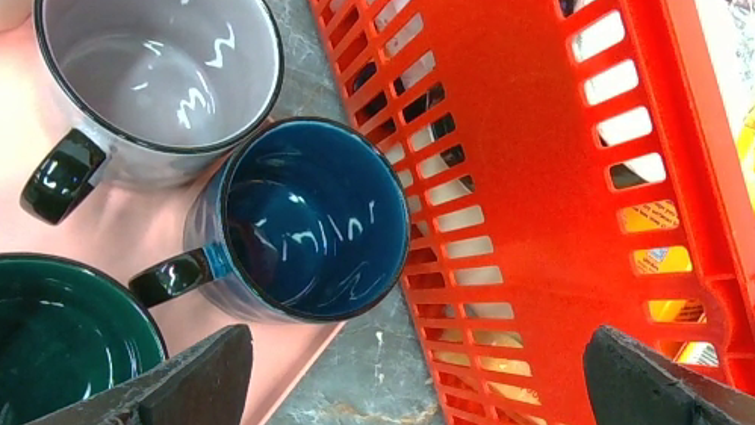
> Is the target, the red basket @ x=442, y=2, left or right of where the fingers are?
right
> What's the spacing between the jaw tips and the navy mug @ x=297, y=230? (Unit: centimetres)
19.7
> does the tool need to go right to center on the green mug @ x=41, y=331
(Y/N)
N.
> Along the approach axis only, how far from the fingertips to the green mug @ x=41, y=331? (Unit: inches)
2.4
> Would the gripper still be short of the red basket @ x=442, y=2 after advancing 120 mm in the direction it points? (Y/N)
Y.
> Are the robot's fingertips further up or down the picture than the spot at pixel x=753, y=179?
Down.
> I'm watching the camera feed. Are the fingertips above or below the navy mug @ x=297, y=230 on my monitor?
Below.
